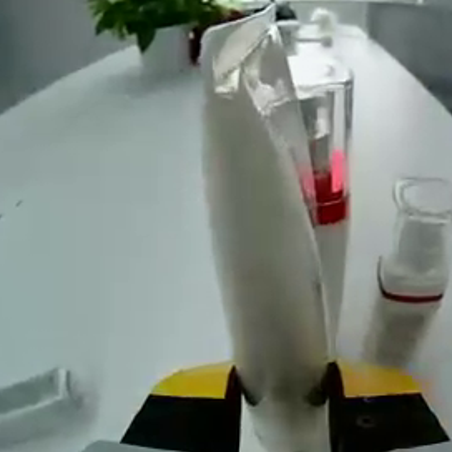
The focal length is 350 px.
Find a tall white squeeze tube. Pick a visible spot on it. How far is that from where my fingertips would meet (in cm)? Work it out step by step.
Where the fingertips would meet: at (266, 349), depth ≈ 12.4 cm
Tall white squeeze tube: at (256, 145), depth ≈ 6.8 cm
Ahead = object depth − fingertip depth = 6.8 − 12.4 = -5.6 cm
Right of the fingertips ≈ -0.1 cm
Down from the fingertips ≈ -6.4 cm
Straight-line distance = √(ahead² + right² + down²) = √((-5.6)² + (-0.1)² + (-6.4)²) = 8.5 cm
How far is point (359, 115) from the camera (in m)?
0.508
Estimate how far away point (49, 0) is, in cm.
177.0
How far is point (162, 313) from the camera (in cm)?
23.3
